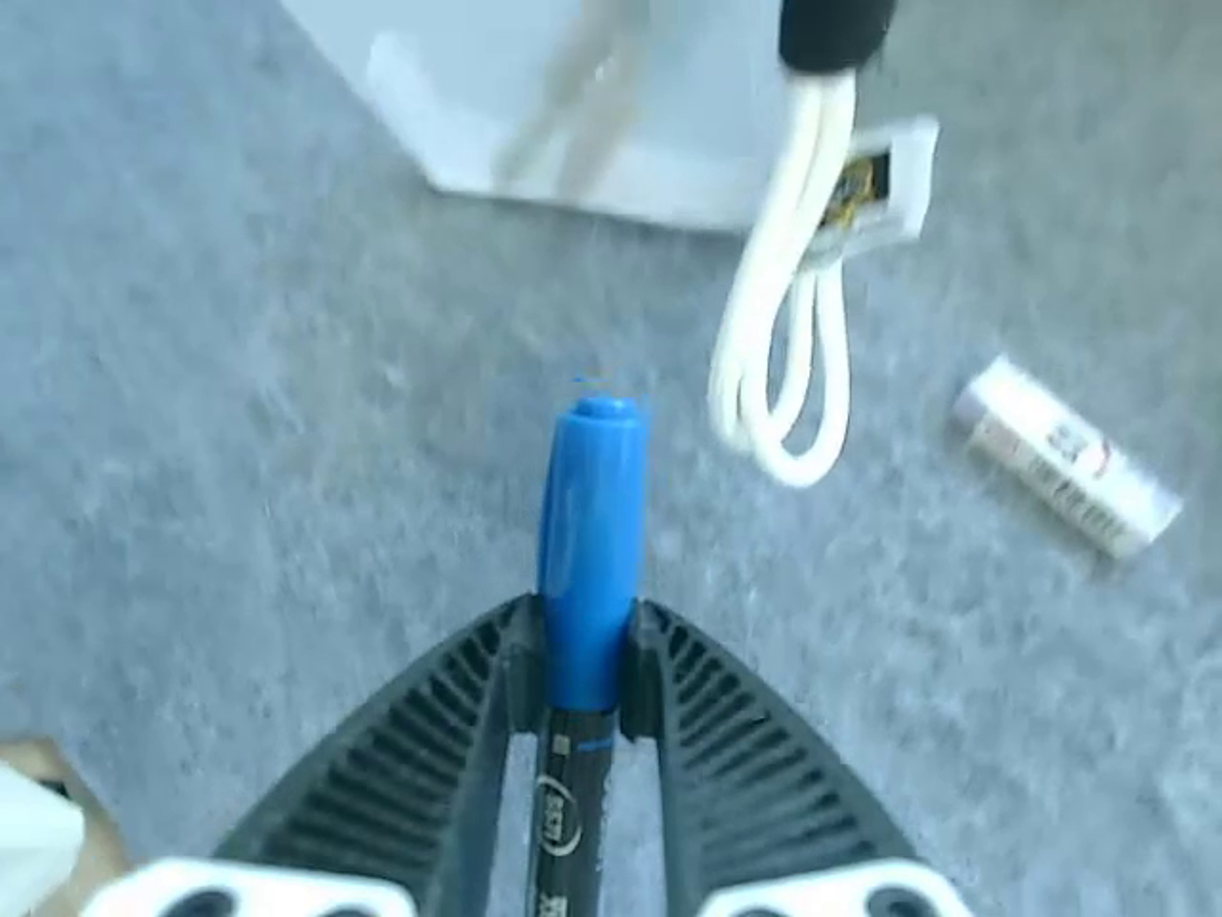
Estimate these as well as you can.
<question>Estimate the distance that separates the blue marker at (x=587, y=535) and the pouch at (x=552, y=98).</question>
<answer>15.5 centimetres.</answer>
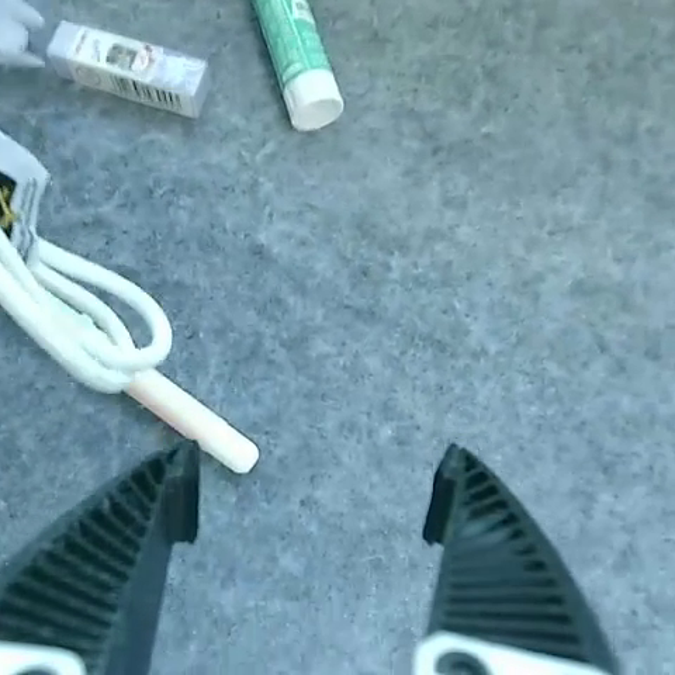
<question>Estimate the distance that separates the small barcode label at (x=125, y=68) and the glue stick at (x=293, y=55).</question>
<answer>6.1 centimetres.</answer>
